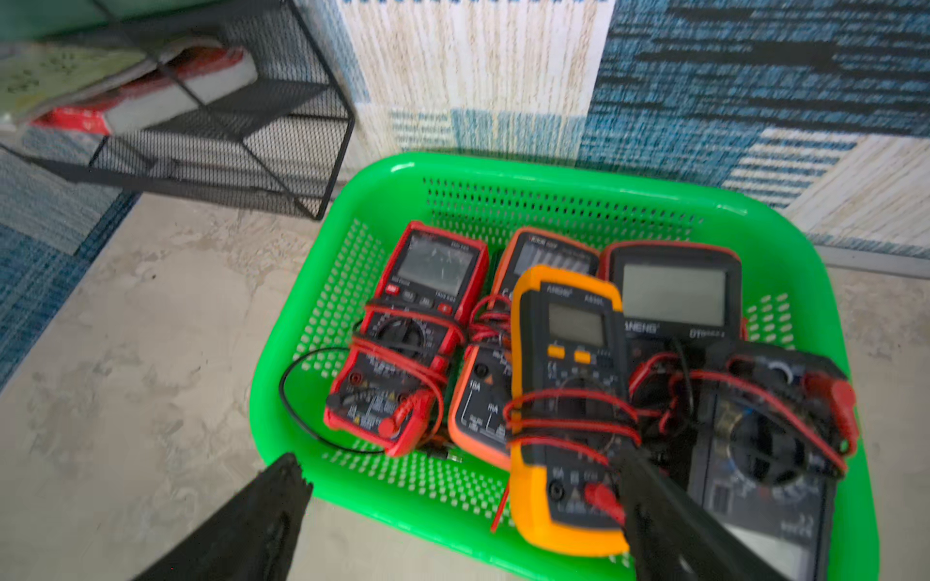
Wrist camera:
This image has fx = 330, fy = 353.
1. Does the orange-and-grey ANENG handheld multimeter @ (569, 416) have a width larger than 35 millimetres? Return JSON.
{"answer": true}
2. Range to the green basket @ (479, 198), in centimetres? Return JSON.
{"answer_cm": 31.9}
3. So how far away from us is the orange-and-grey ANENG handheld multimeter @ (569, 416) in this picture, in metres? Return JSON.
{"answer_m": 0.173}
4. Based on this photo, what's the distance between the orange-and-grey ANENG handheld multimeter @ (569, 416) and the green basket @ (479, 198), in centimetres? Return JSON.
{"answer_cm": 20.9}
